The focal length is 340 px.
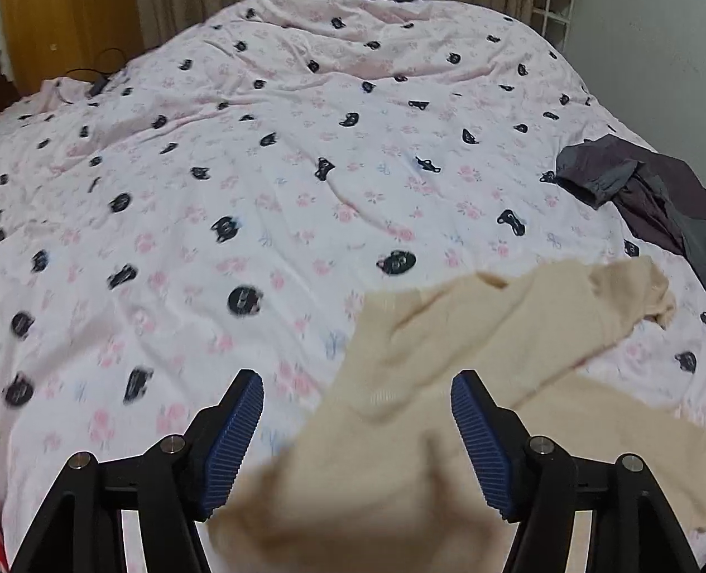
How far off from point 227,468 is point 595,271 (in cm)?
31.4

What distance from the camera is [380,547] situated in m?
0.131

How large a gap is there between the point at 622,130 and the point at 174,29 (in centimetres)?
201.6

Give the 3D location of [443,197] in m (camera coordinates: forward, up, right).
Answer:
(0.336, 0.091, 0.093)

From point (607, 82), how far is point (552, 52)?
1094 millimetres

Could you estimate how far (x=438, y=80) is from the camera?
58.0 cm

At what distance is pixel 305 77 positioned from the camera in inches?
22.90

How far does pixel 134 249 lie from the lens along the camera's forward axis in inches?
11.65

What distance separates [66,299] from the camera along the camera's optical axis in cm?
24.5

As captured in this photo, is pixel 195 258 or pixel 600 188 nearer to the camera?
pixel 195 258

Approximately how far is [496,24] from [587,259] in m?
0.689

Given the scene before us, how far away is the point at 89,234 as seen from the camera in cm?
31.3

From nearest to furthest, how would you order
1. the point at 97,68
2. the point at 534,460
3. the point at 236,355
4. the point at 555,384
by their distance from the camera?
the point at 534,460, the point at 555,384, the point at 236,355, the point at 97,68

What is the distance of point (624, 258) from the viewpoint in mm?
280

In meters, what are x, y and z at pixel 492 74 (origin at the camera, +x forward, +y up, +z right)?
(0.577, 0.445, 0.292)

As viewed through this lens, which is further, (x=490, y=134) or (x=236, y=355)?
(x=490, y=134)

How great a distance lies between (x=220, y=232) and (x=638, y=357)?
0.402 m

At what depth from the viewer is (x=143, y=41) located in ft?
4.174

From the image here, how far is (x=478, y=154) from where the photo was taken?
38.4cm

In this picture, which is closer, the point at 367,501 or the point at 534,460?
the point at 534,460

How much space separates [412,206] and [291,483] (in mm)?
266

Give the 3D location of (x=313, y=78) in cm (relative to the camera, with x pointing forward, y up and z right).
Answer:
(57.9, 40.4, -7.6)

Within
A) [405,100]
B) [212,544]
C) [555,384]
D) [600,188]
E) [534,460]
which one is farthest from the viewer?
[405,100]
